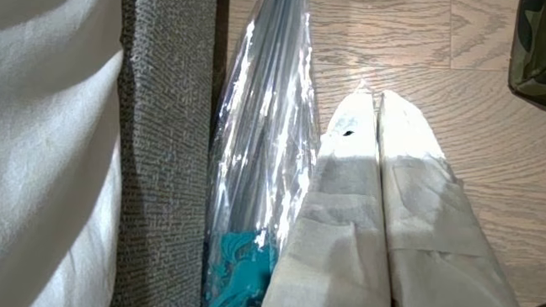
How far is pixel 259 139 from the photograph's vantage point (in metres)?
0.578

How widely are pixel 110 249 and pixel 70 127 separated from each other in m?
0.071

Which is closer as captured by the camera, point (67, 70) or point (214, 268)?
point (67, 70)

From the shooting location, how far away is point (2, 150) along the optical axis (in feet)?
0.696

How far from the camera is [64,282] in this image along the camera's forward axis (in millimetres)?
253

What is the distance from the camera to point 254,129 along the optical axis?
0.582 metres

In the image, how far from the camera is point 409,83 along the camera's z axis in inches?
24.62

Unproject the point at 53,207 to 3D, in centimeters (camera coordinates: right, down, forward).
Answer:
(-9.4, 2.3, 24.3)

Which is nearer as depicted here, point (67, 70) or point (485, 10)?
point (67, 70)

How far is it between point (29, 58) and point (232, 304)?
1.208 feet

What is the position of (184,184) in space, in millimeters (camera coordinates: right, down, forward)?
(-70, 25, 441)

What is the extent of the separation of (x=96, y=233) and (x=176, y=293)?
151 millimetres

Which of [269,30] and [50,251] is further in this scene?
[269,30]

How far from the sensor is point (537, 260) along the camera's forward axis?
0.591m

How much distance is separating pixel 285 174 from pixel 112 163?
279 mm

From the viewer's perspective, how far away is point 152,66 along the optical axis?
14.07 inches

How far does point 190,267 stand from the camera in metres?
0.466

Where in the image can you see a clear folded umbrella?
(268, 103)
